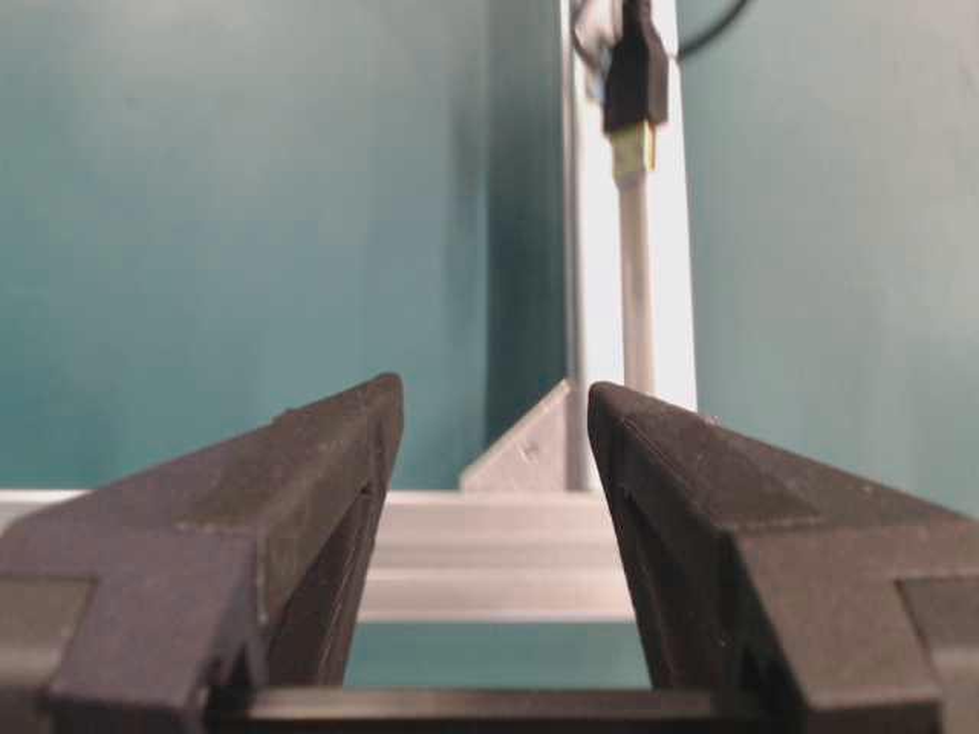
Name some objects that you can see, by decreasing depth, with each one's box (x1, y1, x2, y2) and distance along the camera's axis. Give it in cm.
silver aluminum frame: [0, 0, 696, 622], 23.3 cm
black cable connector: [604, 0, 668, 135], 23.1 cm

